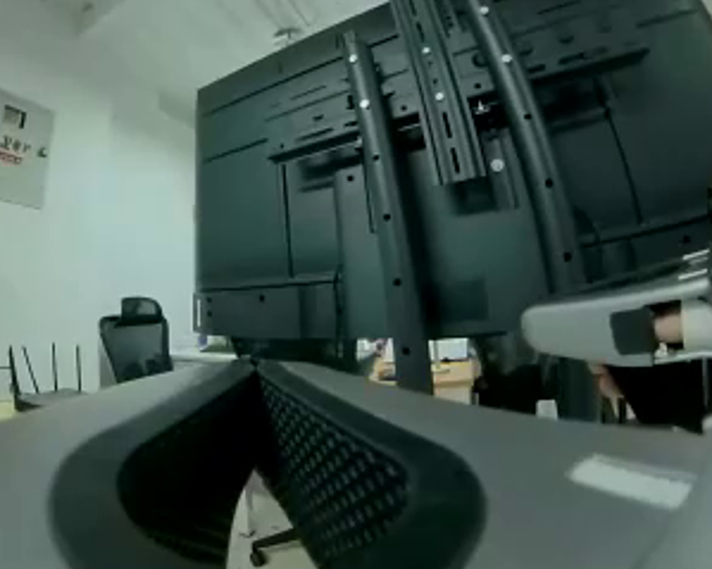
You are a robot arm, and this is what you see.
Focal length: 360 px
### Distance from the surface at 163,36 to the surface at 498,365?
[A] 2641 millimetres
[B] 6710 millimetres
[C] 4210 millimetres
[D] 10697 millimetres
[A]

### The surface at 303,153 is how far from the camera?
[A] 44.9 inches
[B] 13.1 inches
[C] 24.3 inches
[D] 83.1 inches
[C]

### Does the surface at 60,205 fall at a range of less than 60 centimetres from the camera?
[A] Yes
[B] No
[B]

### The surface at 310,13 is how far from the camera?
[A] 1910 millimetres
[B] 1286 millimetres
[A]

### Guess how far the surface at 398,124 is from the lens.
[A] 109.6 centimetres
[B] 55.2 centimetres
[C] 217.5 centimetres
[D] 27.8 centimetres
[B]

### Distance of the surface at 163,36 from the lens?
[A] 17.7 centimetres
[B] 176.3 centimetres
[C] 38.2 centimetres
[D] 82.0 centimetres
[B]

